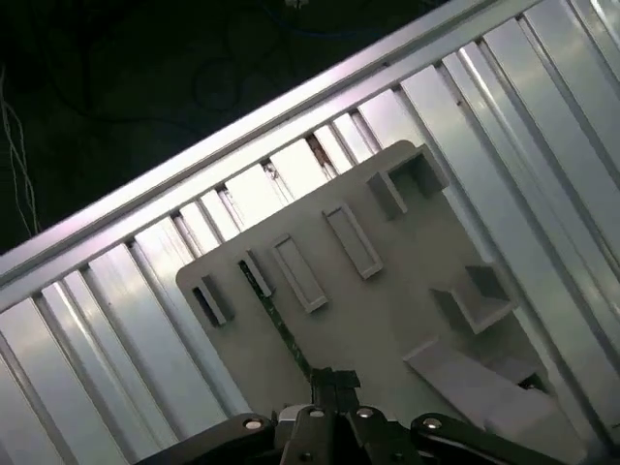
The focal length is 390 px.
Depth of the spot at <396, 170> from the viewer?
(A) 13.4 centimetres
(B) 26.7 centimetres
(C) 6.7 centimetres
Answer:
(B)
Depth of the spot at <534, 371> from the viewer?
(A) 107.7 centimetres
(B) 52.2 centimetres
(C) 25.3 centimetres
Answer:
(C)
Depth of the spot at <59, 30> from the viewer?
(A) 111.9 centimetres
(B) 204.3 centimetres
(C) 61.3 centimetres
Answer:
(A)
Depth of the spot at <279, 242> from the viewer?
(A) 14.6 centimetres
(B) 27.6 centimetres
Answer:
(B)
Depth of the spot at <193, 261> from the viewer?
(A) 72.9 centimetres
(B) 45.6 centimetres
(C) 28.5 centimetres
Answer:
(C)
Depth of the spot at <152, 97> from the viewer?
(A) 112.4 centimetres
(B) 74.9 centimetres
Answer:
(A)
